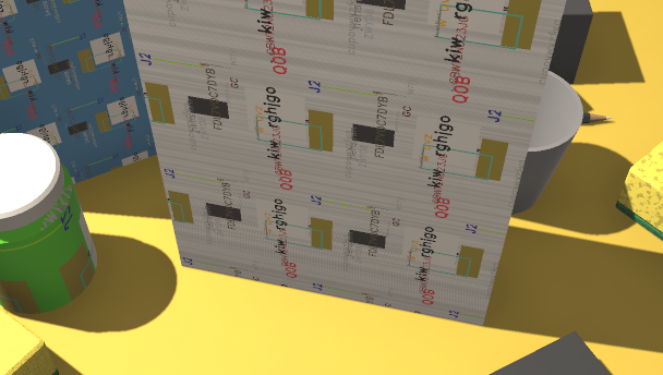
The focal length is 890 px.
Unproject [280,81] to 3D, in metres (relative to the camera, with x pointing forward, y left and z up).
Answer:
(0.435, 0.025, 0.052)

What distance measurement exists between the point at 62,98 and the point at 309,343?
0.728ft

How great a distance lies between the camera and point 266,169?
0.489m

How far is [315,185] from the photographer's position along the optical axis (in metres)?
0.489

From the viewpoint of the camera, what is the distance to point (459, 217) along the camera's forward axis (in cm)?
48.1

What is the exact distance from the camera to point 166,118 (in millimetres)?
476

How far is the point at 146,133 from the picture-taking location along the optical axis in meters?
0.628

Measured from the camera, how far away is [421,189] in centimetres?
47.1

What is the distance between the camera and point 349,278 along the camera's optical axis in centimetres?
55.0

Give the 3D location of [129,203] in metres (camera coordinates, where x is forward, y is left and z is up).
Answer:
(0.619, 0.141, -0.011)

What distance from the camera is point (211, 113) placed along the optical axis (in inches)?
18.30

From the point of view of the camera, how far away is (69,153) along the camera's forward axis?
1.991 feet

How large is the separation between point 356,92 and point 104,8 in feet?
0.641

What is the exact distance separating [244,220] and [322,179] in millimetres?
69

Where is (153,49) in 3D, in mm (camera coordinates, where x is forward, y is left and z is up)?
(439, 88, 68)
